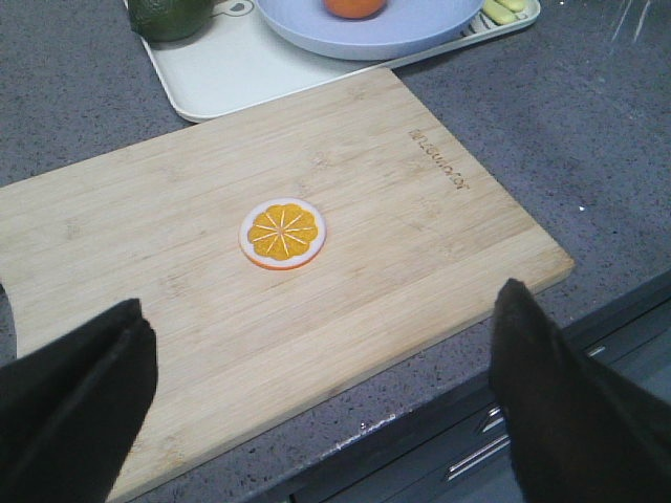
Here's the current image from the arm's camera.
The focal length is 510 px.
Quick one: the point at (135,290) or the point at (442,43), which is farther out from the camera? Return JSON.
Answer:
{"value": "point at (442,43)"}
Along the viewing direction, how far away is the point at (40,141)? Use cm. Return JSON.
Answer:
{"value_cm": 41.9}
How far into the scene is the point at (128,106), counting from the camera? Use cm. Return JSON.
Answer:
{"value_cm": 44.5}
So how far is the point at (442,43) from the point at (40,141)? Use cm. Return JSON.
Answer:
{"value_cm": 35.6}
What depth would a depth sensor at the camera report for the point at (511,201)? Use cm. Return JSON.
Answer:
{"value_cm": 35.6}
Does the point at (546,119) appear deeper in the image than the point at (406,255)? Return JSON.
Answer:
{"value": true}
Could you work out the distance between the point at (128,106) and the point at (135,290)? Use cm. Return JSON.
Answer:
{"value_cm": 20.1}
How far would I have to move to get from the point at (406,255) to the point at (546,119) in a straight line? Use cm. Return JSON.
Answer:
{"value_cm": 18.6}
